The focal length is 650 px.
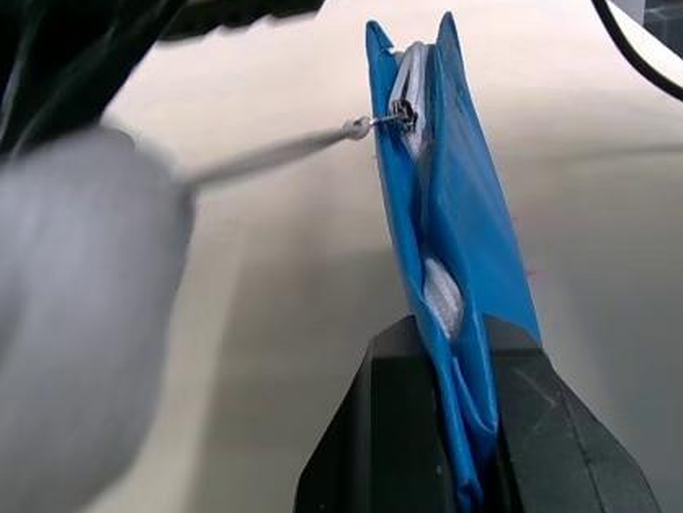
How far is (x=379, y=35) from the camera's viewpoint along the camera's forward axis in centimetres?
14.0

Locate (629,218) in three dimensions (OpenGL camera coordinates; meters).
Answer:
(0.107, 0.014, -0.232)

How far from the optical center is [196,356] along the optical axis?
0.682ft

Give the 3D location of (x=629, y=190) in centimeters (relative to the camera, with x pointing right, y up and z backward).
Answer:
(11.4, 2.6, -24.8)

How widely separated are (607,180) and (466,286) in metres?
0.20

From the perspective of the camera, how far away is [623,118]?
299 millimetres

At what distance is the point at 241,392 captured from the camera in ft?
0.62

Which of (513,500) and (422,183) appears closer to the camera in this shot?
(513,500)

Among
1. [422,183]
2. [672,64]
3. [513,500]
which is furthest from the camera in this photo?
[672,64]

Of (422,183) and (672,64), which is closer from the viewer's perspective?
(422,183)

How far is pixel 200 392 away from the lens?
193mm

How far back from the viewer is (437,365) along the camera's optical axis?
6.9 cm

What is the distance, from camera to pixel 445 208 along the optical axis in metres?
0.09

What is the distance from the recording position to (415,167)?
0.10 metres

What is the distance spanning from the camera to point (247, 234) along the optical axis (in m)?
0.27

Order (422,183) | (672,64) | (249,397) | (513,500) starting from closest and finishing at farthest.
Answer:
(513,500)
(422,183)
(249,397)
(672,64)

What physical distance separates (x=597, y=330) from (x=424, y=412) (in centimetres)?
13.8

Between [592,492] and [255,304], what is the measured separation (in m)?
0.17

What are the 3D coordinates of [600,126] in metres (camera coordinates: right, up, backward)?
(0.122, 0.061, -0.297)

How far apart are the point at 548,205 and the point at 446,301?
0.19m

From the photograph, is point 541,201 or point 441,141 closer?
point 441,141
